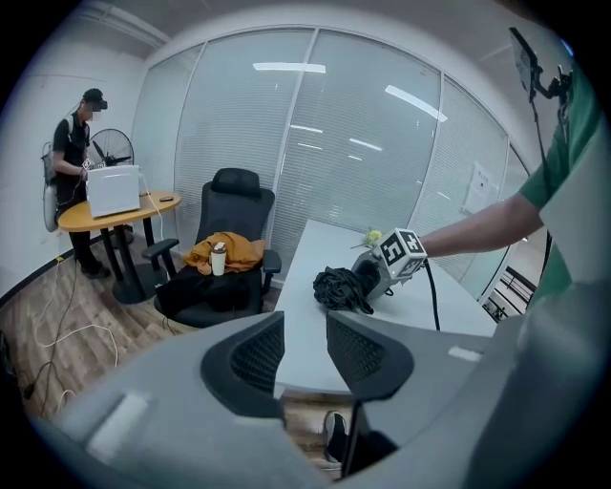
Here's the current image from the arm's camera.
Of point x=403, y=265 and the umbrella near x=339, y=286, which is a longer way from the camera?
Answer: umbrella near x=339, y=286
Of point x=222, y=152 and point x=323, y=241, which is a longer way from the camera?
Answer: point x=222, y=152
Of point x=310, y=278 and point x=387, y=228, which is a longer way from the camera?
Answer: point x=387, y=228
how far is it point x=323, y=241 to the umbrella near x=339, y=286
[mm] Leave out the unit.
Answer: 465
